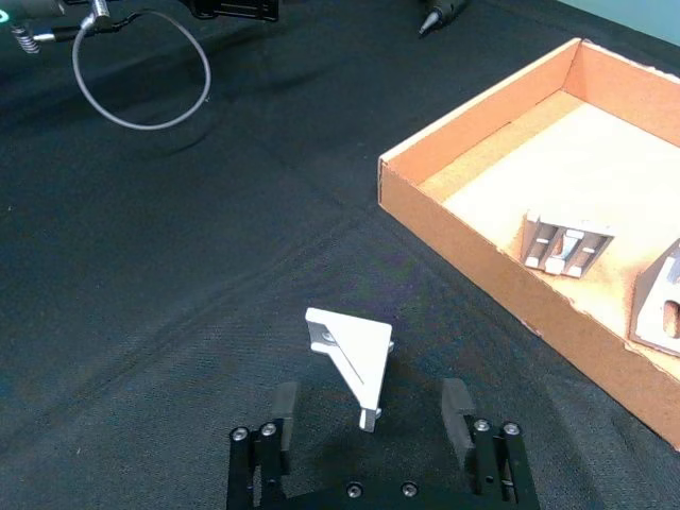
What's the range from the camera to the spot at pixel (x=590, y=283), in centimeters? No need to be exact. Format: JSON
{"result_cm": 23}

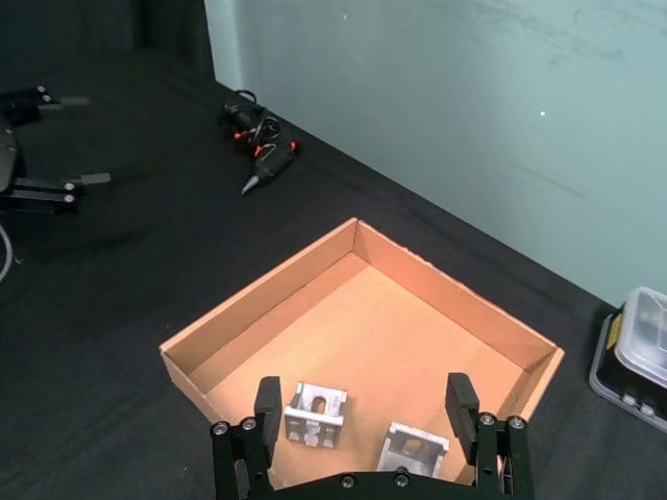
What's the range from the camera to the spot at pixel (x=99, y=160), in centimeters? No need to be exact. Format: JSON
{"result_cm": 47}

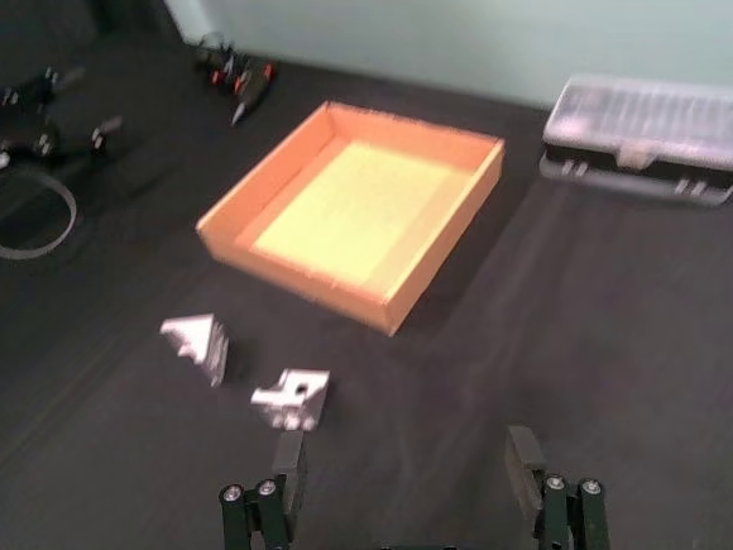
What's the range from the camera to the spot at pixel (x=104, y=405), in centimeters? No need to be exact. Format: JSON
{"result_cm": 38}

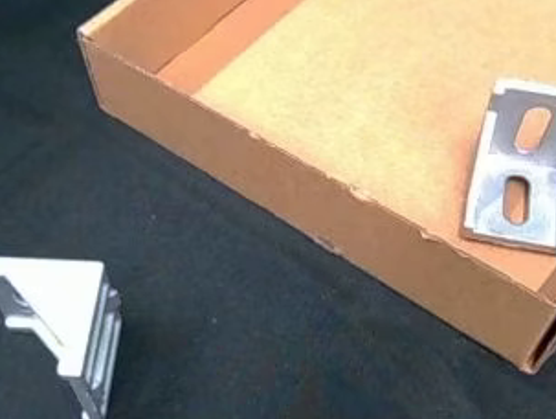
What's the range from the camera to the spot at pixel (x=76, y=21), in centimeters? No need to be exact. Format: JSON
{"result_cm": 34}

